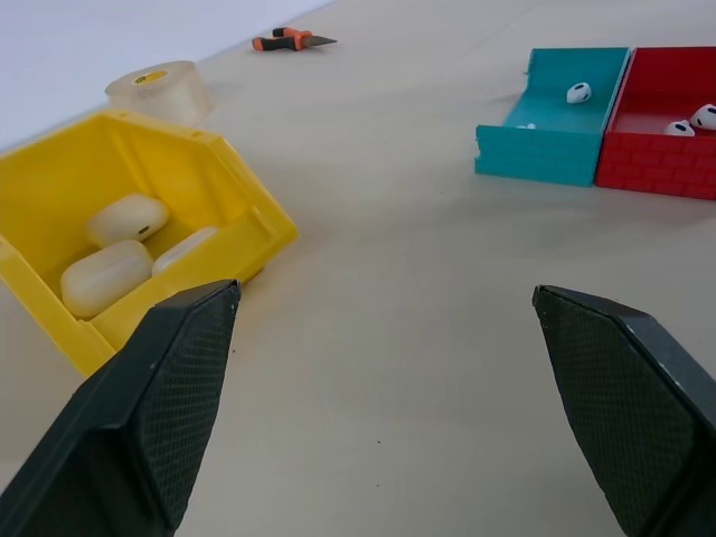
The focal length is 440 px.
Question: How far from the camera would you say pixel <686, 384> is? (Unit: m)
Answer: about 0.060 m

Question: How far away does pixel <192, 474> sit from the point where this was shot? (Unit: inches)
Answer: about 2.9 in

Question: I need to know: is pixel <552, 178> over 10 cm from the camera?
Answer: yep

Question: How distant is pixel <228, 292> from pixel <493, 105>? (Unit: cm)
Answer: about 39.5 cm

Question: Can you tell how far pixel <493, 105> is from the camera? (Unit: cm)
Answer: about 41.5 cm

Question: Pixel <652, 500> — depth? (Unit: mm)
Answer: about 64 mm

